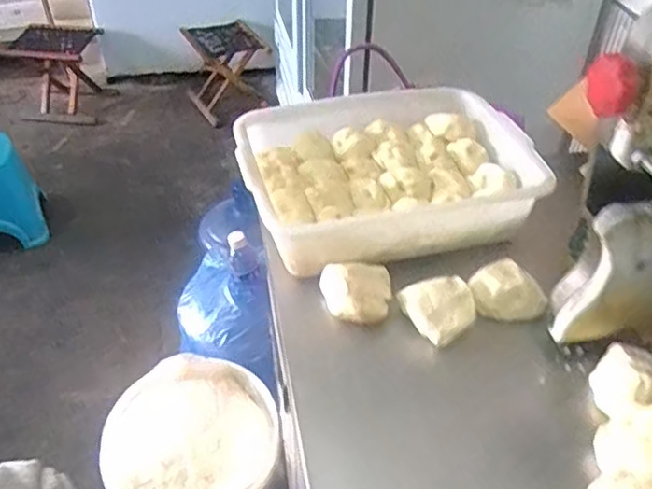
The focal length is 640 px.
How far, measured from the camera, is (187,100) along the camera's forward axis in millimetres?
2820

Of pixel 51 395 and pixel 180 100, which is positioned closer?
pixel 51 395

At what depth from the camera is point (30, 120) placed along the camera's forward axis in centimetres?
258.7

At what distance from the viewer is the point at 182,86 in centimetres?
274.1

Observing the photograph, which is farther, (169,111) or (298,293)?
(169,111)

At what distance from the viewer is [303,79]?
209.8 cm

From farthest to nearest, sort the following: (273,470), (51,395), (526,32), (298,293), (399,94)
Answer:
(51,395), (526,32), (273,470), (399,94), (298,293)

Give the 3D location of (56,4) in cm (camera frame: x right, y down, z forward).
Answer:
(-108.1, -96.5, 257.5)

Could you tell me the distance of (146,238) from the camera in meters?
2.04

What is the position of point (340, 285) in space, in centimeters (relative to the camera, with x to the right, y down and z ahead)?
(1.6, 4.4, 68.8)

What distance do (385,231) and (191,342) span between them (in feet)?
2.31

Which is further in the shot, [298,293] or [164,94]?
[164,94]

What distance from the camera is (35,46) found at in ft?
8.28

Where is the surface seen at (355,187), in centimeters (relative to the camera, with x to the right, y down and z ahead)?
(3.7, -7.2, 80.9)

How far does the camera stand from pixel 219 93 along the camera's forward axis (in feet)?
9.02

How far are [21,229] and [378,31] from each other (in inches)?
49.74

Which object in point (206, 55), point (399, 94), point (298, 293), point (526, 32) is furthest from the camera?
point (206, 55)

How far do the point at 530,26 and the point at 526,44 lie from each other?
0.131 feet

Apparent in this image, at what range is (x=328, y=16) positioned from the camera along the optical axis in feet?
6.59

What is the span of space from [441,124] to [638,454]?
0.50 metres

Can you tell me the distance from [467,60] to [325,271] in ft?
3.05

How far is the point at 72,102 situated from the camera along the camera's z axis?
2.65 meters

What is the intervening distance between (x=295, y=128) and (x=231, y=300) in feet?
1.61
